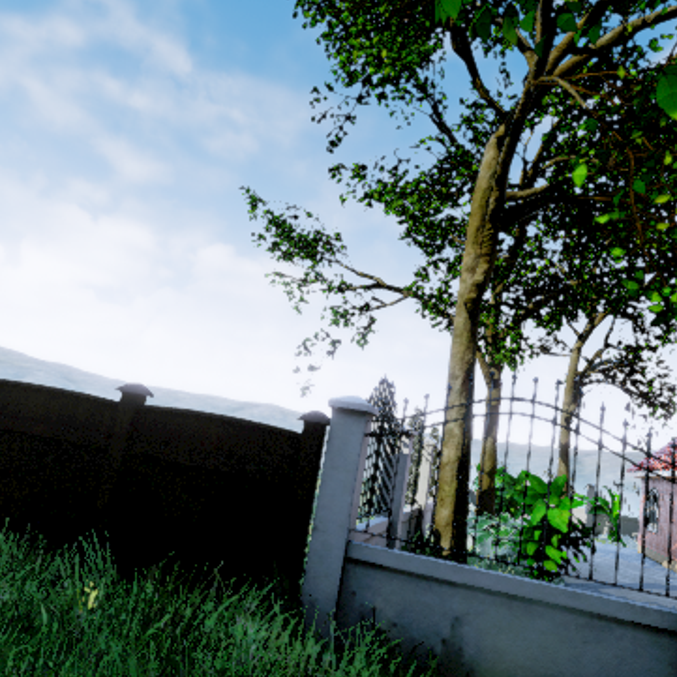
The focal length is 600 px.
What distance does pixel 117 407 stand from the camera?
6.76 metres

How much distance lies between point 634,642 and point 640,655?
0.10m

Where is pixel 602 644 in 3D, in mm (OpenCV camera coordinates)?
(2212, 2545, 5126)

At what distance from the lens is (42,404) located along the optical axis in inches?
276

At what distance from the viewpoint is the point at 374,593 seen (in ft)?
18.6

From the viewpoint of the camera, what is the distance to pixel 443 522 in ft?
36.0

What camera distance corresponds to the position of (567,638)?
5.20 meters

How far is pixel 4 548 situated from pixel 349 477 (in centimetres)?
369

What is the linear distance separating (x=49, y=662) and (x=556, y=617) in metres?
3.96

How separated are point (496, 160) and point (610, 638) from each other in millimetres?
9115

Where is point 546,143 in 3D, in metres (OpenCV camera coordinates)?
(0.78, -0.73, 2.21)

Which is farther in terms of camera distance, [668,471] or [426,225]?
[426,225]

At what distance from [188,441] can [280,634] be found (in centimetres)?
215

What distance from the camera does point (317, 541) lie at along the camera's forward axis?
5837mm

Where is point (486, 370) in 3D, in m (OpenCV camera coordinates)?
(5.17, 1.08, 20.99)

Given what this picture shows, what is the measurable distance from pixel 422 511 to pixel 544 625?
6803 mm

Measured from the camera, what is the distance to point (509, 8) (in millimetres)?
1523

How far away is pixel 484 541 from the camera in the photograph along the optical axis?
13921 mm

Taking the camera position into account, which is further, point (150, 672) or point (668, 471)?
point (668, 471)

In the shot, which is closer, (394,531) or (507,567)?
(394,531)

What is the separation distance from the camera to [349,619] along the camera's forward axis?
5.66 meters

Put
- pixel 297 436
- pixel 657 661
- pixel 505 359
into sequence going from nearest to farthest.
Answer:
pixel 657 661
pixel 297 436
pixel 505 359

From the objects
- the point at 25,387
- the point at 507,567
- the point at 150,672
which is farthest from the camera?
the point at 507,567
